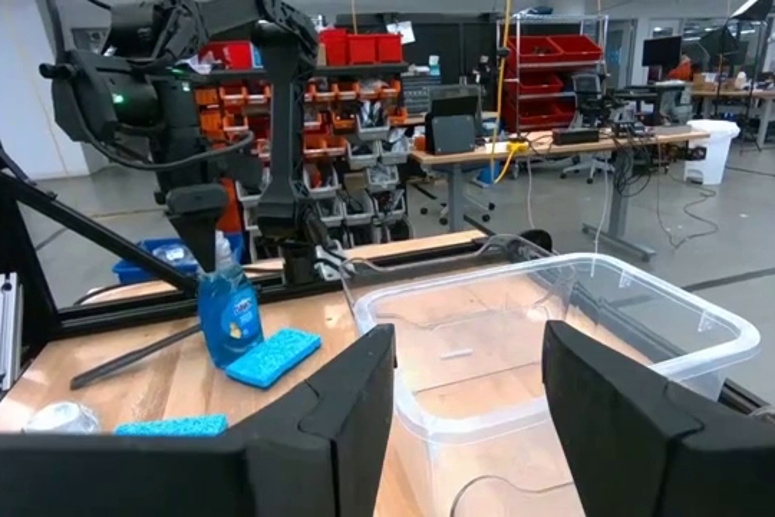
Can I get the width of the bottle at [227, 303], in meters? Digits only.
0.063
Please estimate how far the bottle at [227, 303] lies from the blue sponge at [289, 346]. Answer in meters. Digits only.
0.094
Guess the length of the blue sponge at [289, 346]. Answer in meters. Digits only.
0.106
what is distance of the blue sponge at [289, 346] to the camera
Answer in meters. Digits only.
0.576
